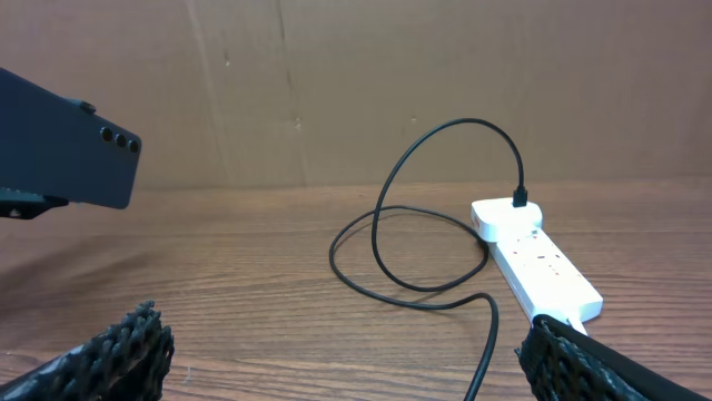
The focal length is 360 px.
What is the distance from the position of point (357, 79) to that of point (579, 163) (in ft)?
1.23

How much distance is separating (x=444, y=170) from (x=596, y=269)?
0.910ft

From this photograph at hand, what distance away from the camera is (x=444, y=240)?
45.3cm

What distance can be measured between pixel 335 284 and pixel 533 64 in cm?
41.7

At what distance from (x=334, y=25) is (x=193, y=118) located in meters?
0.29

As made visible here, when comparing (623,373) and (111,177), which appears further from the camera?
(111,177)

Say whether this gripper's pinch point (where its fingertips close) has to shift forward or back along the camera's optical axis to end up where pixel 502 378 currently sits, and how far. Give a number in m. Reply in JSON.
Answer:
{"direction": "forward", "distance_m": 0.181}

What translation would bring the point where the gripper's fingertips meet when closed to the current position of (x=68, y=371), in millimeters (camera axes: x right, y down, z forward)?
(-50, -5, -32)

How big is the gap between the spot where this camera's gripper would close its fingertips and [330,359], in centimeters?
23.5

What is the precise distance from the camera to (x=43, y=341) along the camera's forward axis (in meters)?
0.35

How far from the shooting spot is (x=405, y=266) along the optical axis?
0.41 metres

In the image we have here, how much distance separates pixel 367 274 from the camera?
15.93 inches

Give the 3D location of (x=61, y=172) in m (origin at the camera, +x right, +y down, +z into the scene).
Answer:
(-0.227, -0.021, 0.279)

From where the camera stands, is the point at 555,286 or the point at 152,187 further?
the point at 152,187

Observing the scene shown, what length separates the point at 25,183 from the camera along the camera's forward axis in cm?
25.4

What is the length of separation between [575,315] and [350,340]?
0.632 ft

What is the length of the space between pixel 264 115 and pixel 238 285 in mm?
307

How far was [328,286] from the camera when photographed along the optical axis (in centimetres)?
39.3

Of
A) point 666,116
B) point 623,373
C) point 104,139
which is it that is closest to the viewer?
point 623,373

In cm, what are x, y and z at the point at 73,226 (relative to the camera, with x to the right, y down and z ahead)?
(-45.2, 4.5, 58.0)

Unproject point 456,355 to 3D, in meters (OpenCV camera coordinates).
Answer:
(0.086, 0.130, 0.298)

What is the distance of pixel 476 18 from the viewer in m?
0.50

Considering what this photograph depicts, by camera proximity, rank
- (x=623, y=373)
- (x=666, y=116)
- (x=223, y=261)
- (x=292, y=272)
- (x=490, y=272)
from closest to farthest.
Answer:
1. (x=623, y=373)
2. (x=490, y=272)
3. (x=292, y=272)
4. (x=223, y=261)
5. (x=666, y=116)

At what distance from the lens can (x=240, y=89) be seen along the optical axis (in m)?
0.59

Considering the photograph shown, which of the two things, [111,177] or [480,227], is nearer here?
[111,177]

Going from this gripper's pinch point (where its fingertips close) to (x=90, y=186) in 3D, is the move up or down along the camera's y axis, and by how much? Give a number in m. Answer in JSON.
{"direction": "up", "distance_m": 0.045}

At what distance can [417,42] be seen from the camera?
0.52m
